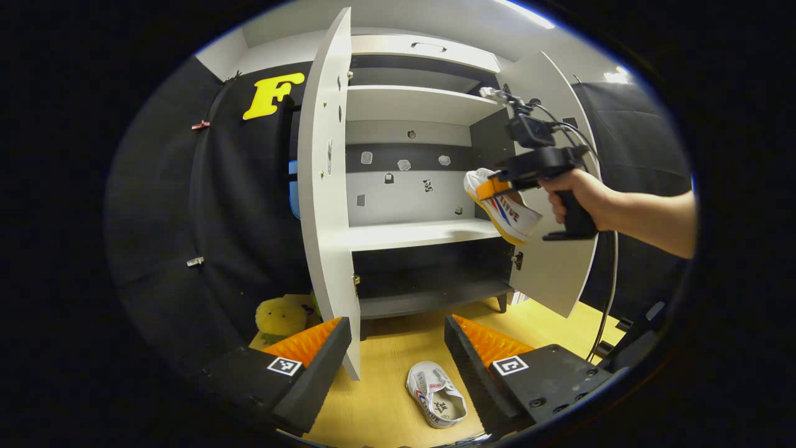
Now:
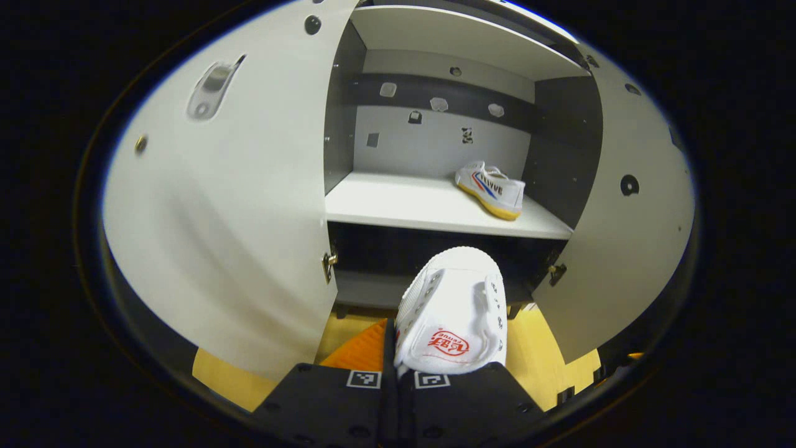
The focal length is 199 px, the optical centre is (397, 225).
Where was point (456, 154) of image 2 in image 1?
[423, 201]
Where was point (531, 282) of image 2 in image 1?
[503, 277]
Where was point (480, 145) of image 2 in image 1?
[438, 191]
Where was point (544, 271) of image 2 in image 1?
[509, 263]
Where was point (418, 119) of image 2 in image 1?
[391, 179]
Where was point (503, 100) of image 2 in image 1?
[448, 150]
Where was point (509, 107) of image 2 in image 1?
[453, 155]
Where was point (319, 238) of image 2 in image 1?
[349, 264]
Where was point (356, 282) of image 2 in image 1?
[373, 303]
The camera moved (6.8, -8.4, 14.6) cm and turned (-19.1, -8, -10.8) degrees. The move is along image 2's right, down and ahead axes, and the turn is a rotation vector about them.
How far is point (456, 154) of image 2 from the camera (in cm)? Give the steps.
Match in image 1: (423, 201)
Lens distortion: too large to triangulate
Estimated depth ≈ 46.5 cm
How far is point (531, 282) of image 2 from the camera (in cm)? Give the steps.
Match in image 1: (503, 277)
Lens distortion: too large to triangulate
Estimated depth ≈ 38.6 cm
